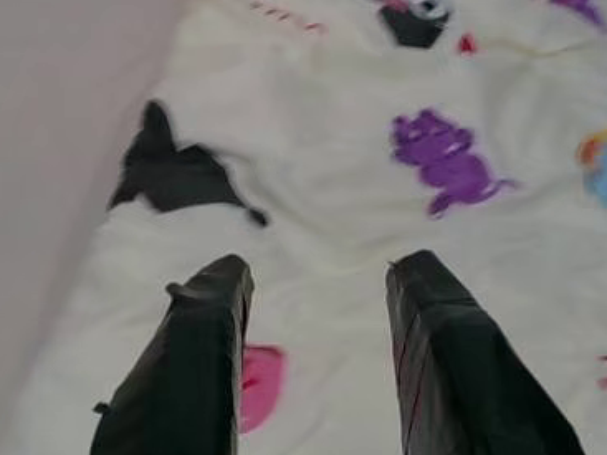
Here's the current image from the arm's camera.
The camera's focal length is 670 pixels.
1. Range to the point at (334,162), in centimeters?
About 53.4 centimeters.
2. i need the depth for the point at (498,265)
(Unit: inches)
About 20.2 inches.
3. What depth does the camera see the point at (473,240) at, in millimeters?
About 524 millimeters.
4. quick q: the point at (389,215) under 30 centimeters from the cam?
No.
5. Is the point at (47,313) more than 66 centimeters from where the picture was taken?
No.
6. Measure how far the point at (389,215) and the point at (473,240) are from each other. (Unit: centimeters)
About 6.7 centimeters.
